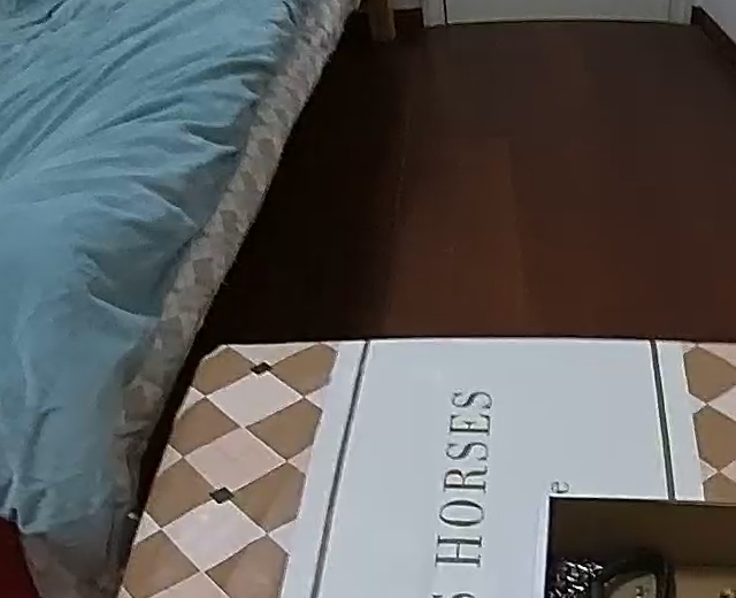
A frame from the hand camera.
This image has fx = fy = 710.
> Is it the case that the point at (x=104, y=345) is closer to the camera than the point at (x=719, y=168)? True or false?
True
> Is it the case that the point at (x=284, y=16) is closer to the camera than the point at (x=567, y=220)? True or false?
True
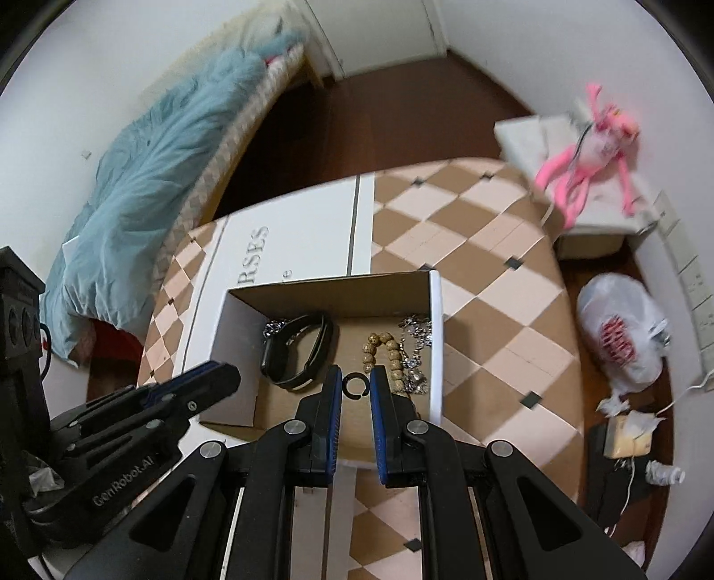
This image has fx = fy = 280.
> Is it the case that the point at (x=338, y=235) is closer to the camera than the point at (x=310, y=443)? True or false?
False
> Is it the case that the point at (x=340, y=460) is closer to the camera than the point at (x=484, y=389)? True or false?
True
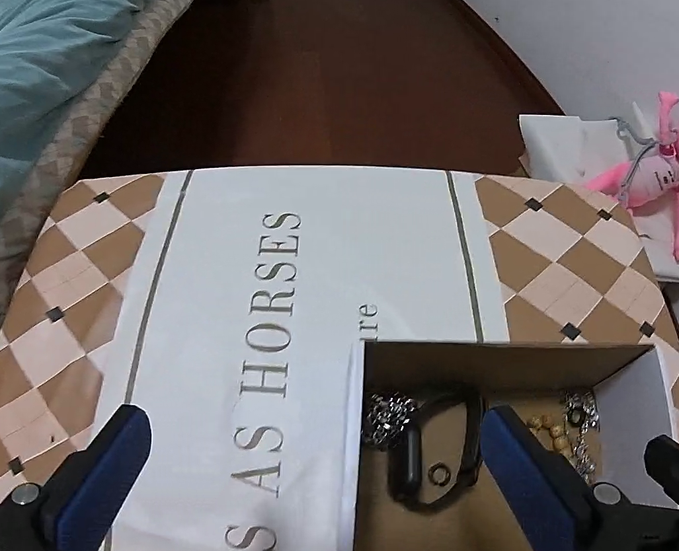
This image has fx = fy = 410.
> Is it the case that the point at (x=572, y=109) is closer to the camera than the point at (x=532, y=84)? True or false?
True
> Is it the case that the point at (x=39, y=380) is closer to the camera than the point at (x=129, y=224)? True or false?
True
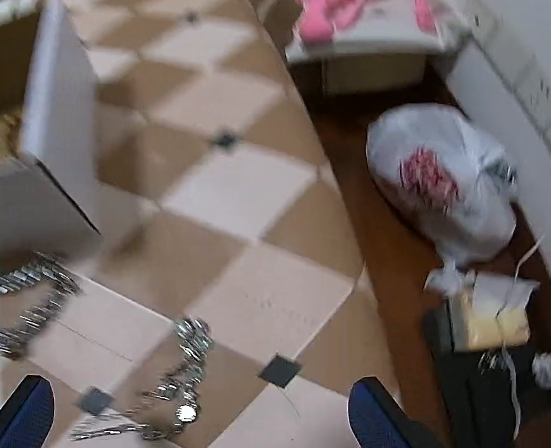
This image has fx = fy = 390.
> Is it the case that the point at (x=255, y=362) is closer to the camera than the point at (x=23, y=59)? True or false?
True
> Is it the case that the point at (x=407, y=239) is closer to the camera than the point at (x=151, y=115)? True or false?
False
